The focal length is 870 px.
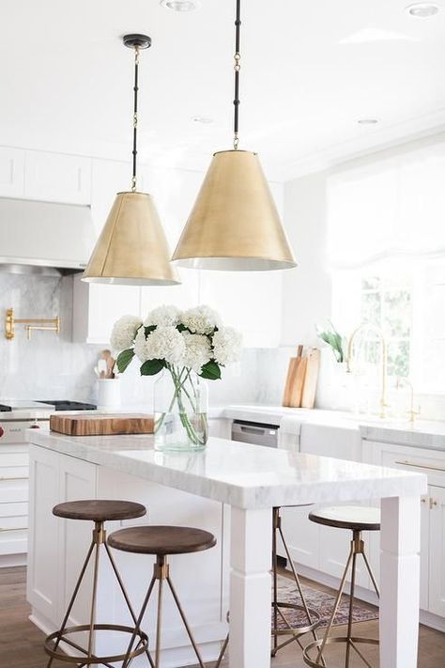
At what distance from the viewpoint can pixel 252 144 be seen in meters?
5.68

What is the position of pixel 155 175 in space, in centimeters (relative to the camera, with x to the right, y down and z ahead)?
(-47, -111, 611)

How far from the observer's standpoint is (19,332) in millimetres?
5996

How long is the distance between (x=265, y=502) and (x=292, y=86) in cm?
277

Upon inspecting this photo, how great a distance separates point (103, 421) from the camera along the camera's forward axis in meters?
3.69

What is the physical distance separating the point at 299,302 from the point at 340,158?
110 centimetres

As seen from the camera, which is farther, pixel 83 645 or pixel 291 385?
pixel 291 385

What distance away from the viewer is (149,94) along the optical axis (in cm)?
464

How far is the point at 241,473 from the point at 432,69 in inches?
98.4

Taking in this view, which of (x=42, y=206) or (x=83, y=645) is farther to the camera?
(x=42, y=206)

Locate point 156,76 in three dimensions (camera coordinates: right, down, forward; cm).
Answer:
(-33, -129, 436)

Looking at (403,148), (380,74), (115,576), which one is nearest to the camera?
(115,576)

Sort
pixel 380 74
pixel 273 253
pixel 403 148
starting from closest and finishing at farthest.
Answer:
pixel 273 253 → pixel 380 74 → pixel 403 148

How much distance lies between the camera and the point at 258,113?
16.3 feet

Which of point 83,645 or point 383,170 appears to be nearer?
point 83,645

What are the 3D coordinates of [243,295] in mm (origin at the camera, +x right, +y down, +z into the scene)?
(155, -283, 6406)

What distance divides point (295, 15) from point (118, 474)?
6.51 feet

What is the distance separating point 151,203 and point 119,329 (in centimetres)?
52

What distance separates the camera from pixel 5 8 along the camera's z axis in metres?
3.55

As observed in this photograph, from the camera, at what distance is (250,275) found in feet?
21.2

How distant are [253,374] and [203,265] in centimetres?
367

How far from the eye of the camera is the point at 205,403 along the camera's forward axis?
10.5ft

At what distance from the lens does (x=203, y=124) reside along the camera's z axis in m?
5.23
